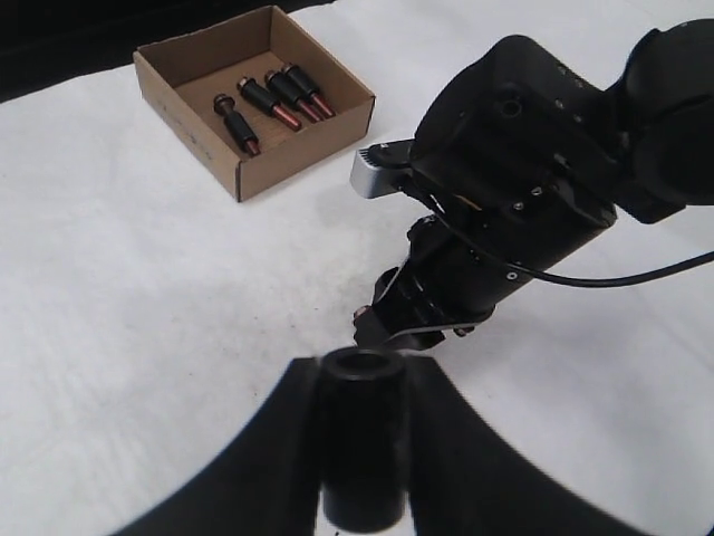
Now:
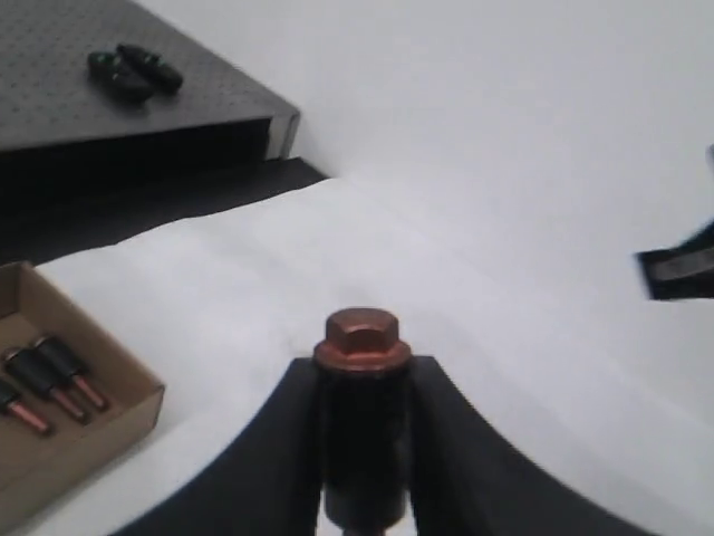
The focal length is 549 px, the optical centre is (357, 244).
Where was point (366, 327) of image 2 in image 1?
moved
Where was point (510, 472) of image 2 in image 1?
on the gripper
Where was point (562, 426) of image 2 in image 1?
hidden
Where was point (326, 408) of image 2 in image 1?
on the gripper
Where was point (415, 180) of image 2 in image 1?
out of view
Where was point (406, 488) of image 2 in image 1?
on the gripper
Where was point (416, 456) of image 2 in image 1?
on the gripper
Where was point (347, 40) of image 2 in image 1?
out of view
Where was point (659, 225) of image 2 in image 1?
out of view
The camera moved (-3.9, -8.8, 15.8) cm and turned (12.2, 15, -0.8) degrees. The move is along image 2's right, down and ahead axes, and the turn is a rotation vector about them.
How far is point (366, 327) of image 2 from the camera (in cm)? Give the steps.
Match in image 1: it moved, so can't triangulate
Depth ≈ 10.4 cm
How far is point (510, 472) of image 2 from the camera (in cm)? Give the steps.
Match in image 1: it moves with the camera, so can't triangulate
Depth ≈ 7.4 cm
